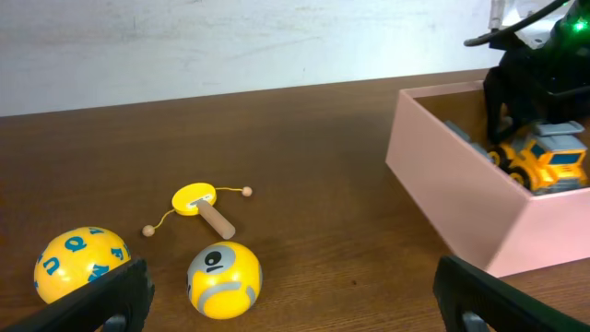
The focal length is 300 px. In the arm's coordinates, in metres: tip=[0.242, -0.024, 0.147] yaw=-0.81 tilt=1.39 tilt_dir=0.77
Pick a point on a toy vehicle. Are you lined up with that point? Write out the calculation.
Toy vehicle: pixel (539, 160)
Where the gripper would land, going straight down: below the picture
Error right in the picture ≈ 0.222 m
Error up in the picture ≈ 0.168 m
Picture right, in the arm's axes = (cos(yaw), sin(yaw)) = (cos(-0.81), sin(-0.81)) = (0.689, -0.724)
Picture up, in the arm's axes = (-sin(yaw), cos(yaw)) = (0.724, 0.689)
Move = error right * picture right + error up * picture up = 0.222 * (0.689, -0.724) + 0.168 * (0.724, 0.689) = (0.275, -0.045) m
New position = tip + move = (0.242, -0.024) + (0.275, -0.045) = (0.517, -0.069) m
Length of the move = sqrt(0.275^2 + (-0.045)^2) = 0.279 m
Lined up (within 0.02 m)? 0.279 >= 0.02, so no
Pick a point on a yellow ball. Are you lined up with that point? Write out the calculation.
Yellow ball: pixel (87, 252)
Where the gripper would land, going straight down: below the picture
Error right in the picture ≈ -0.159 m
Error up in the picture ≈ 0.084 m
Picture right, in the arm's axes = (cos(yaw), sin(yaw)) = (cos(-0.81), sin(-0.81)) = (0.689, -0.724)
Picture up, in the arm's axes = (-sin(yaw), cos(yaw)) = (0.724, 0.689)
Move = error right * picture right + error up * picture up = -0.159 * (0.689, -0.724) + 0.084 * (0.724, 0.689) = (-0.049, 0.173) m
New position = tip + move = (0.242, -0.024) + (-0.049, 0.173) = (0.193, 0.149) m
Length of the move = sqrt((-0.049)^2 + 0.173^2) = 0.180 m
Lined up (within 0.02 m)? 0.180 >= 0.02, so no
